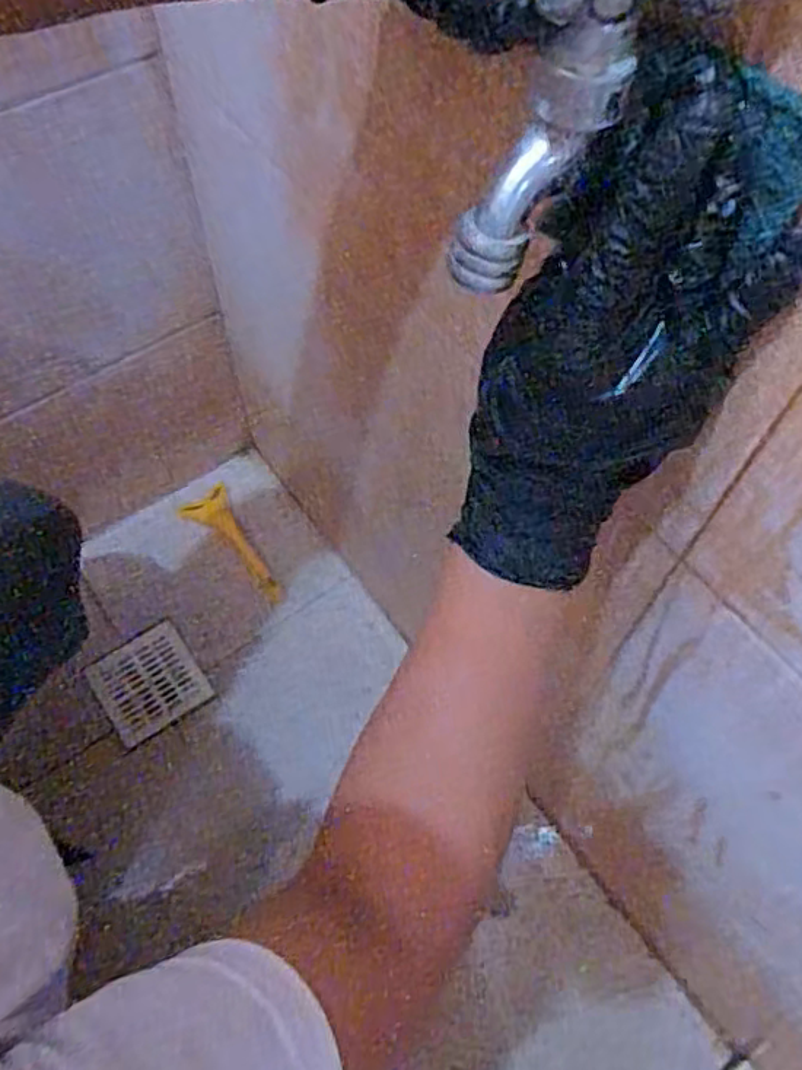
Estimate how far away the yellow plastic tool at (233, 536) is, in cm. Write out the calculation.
Edges: (212, 487), (274, 602)
Physical size across the view ≈ 14.4 cm
Size in the image = sqrt((274 - 212)^2 + (602 - 487)^2) = 131 px
Focal length ≈ 820 px
Distance from the camera = focal length * physical size / size in the image = 820 * 14.4 / 131 = 90.1 cm
